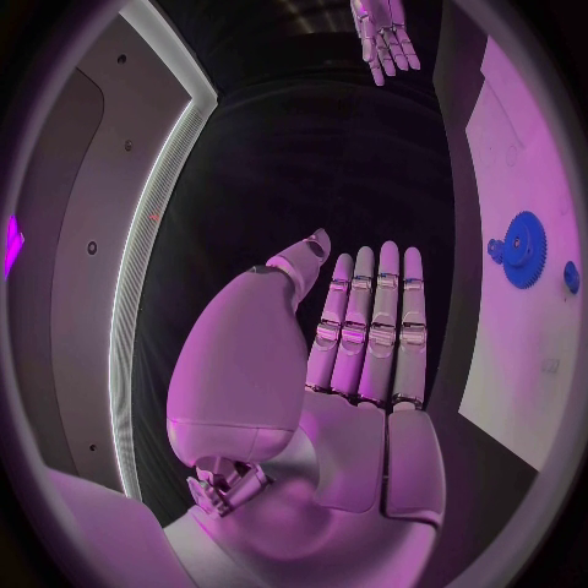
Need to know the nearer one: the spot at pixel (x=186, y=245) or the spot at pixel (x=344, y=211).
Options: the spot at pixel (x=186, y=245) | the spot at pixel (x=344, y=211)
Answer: the spot at pixel (x=344, y=211)
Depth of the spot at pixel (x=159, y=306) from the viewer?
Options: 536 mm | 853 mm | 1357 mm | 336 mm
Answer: 853 mm
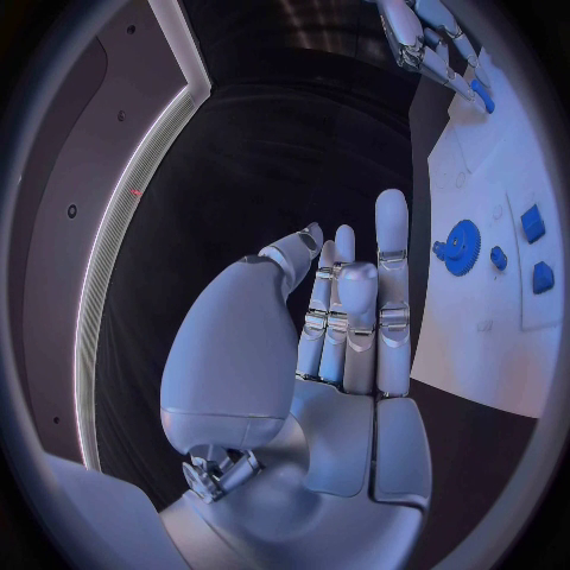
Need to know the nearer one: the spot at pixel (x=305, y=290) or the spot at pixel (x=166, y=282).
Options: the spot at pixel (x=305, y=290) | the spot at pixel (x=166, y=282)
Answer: the spot at pixel (x=305, y=290)
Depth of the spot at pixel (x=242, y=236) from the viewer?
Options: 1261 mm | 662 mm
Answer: 662 mm
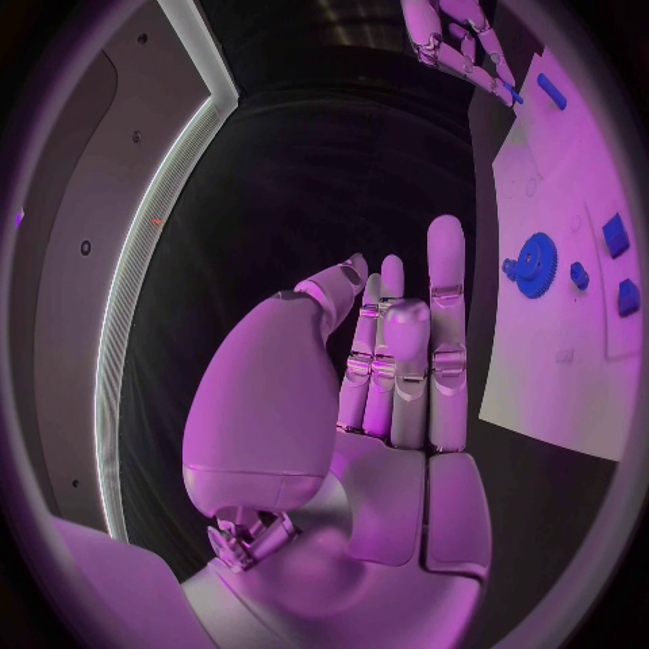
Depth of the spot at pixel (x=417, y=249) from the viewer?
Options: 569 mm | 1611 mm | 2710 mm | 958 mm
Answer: 569 mm
